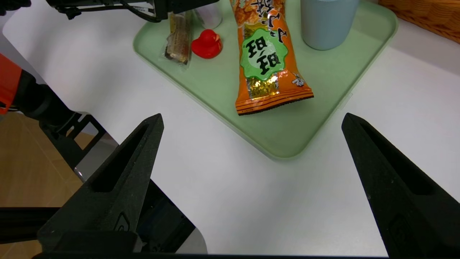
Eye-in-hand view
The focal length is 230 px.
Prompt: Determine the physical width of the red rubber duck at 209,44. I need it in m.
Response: About 0.047 m

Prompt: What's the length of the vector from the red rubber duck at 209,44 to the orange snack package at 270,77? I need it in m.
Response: About 0.124 m

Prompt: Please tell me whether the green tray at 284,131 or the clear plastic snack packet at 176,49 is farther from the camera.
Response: The clear plastic snack packet

